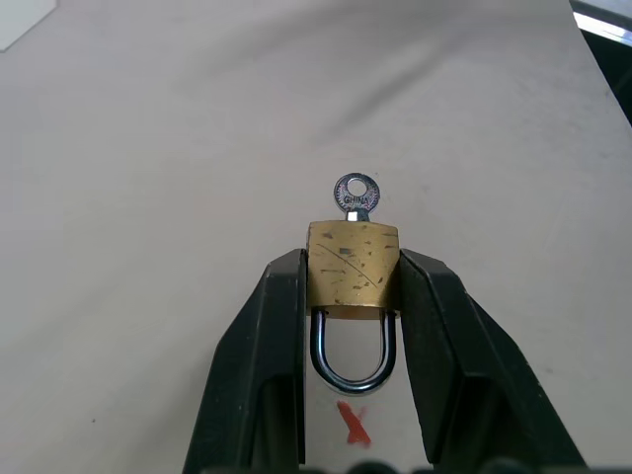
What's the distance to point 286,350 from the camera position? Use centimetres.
6.3 cm.

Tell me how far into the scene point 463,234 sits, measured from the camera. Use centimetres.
17.5 cm.

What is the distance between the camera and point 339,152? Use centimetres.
19.5 cm.

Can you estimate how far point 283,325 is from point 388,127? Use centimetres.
16.7 cm.

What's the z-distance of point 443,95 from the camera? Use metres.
0.233 m.

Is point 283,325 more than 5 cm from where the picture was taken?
Yes.

